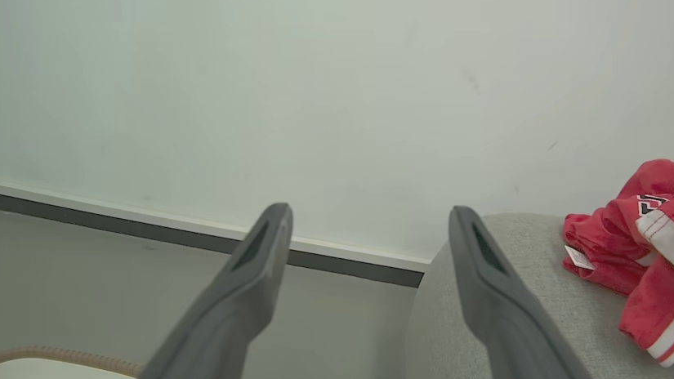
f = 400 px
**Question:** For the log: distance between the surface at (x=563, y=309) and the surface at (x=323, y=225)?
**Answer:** about 0.518 m

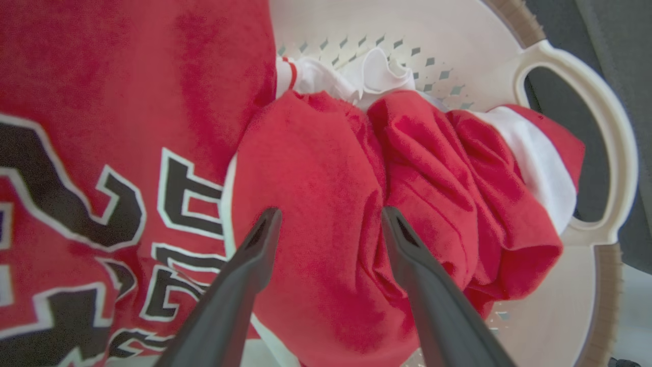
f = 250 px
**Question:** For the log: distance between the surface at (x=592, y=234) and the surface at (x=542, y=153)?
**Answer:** about 0.060 m

